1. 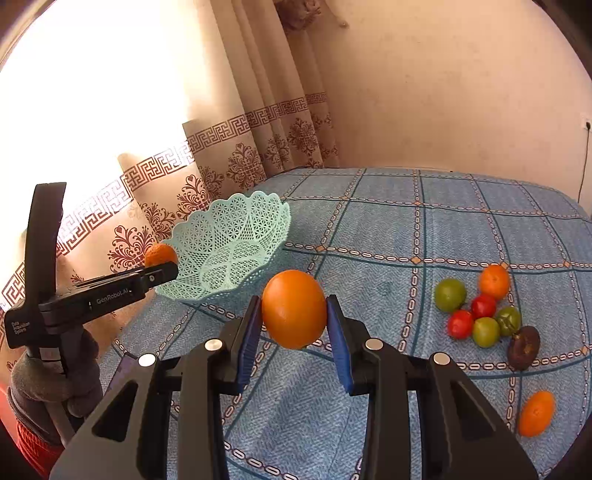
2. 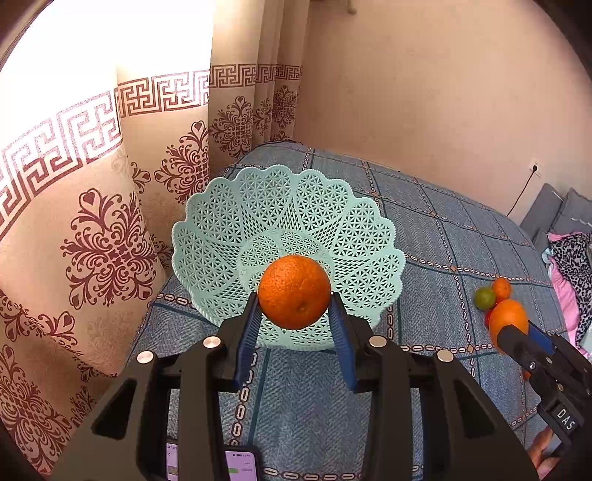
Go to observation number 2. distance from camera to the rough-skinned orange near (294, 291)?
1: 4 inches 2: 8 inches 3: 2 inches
1
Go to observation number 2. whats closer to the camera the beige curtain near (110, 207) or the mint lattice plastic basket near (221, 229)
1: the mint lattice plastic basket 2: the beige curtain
2
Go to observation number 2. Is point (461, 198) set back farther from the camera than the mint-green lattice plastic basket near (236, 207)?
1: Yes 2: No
1
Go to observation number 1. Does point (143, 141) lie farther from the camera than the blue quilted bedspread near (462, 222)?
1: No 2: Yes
2
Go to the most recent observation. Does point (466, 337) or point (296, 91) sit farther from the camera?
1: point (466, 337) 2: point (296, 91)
2
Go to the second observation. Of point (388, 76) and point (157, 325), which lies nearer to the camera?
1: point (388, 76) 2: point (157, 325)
2
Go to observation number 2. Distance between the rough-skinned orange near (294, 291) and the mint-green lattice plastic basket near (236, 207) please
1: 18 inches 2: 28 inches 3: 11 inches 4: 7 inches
4
